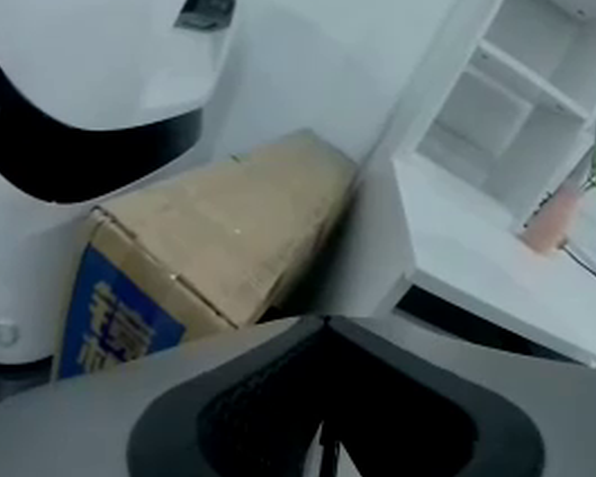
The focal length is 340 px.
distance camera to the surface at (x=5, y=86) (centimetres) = 26
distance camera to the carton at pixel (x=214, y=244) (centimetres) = 30
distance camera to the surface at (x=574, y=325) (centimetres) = 33
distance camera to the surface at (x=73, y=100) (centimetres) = 30
